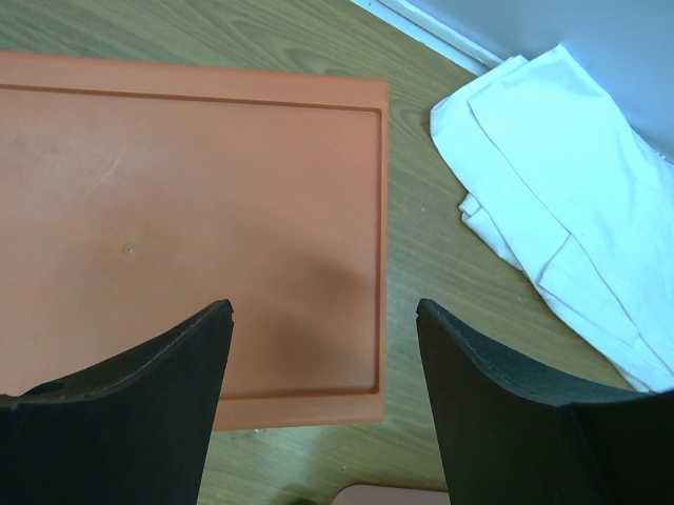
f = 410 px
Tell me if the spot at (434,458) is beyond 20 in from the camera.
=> no
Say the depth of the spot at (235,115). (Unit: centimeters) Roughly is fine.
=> 18 cm
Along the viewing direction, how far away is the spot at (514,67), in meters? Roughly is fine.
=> 0.35 m
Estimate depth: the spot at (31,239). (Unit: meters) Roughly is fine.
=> 0.17 m
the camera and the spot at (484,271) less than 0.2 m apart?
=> no
